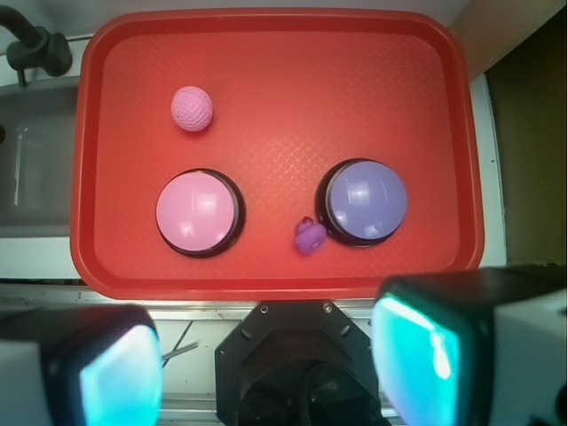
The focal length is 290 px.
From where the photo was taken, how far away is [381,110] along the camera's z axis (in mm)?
309

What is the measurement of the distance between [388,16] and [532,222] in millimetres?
268

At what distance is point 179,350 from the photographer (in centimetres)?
28.7

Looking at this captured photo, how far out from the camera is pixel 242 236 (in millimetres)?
294

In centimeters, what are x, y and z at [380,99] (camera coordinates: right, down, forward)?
(11.9, -12.7, 31.1)

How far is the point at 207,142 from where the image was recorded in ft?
0.992

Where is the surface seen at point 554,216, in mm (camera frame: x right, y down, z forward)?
(275, -1, 256)

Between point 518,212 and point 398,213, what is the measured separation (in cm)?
15.9

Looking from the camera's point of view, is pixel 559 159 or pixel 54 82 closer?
pixel 559 159

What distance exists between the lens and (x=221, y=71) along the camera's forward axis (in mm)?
310

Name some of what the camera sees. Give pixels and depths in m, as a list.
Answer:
- purple button (366, 196): 0.263 m
- pink dimpled ball (193, 108): 0.271 m
- pink dome button (196, 210): 0.257 m
- red tray (267, 62): 0.312 m

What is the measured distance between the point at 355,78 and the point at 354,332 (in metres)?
0.261

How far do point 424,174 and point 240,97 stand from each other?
8.34 inches

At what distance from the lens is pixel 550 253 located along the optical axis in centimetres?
26.1

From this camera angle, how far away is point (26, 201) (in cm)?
29.8

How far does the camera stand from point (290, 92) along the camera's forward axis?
1.014 ft
